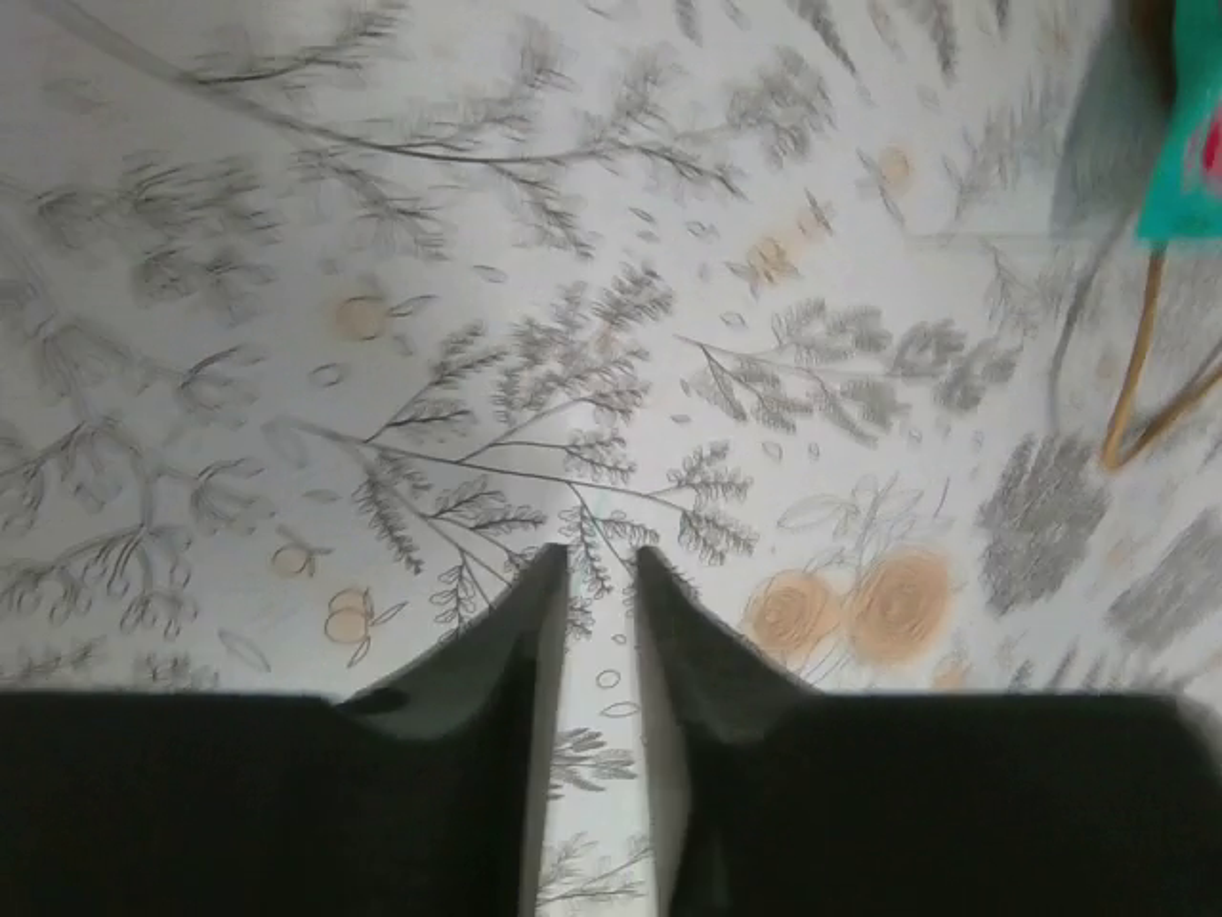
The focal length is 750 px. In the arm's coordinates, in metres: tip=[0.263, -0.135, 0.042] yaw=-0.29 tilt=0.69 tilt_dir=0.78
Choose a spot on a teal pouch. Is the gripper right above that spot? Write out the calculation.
Teal pouch: at (1180, 209)
Spot straight below the gripper: (547, 510)
Gap right in the image ~ 0.165 m
Gap up in the image ~ 0.072 m
Image right, in the arm's axes = (cos(yaw), sin(yaw)) = (cos(-0.29), sin(-0.29)) = (0.958, -0.286)
Image up, in the arm's axes = (-sin(yaw), cos(yaw)) = (0.286, 0.958)
Move = gap right * image right + gap up * image up = 0.165 * (0.958, -0.286) + 0.072 * (0.286, 0.958) = (0.179, 0.022) m
Goal = tip + move = (0.263, -0.135) + (0.179, 0.022) = (0.442, -0.113) m
Length of the move = sqrt(0.179**2 + 0.022**2) = 0.180 m
Lined up (within 0.02 m)? 0.180 >= 0.02, so no
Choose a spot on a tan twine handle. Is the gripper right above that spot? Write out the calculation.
Tan twine handle: at (1114, 459)
Spot straight below the gripper: (547, 510)
Gap right in the image ~ 0.198 m
Gap up in the image ~ -0.006 m, ignoring height (the point only appears above the landing spot because of the viewpoint)
Image right, in the arm's axes = (cos(yaw), sin(yaw)) = (cos(-0.29), sin(-0.29)) = (0.958, -0.286)
Image up, in the arm's axes = (-sin(yaw), cos(yaw)) = (0.286, 0.958)
Move = gap right * image right + gap up * image up = 0.198 * (0.958, -0.286) + (-0.006) * (0.286, 0.958) = (0.188, -0.062) m
Goal = tip + move = (0.263, -0.135) + (0.188, -0.062) = (0.451, -0.197) m
Length of the move = sqrt(0.188**2 + (-0.062)**2) = 0.198 m
Lined up (within 0.02 m)? 0.198 >= 0.02, so no
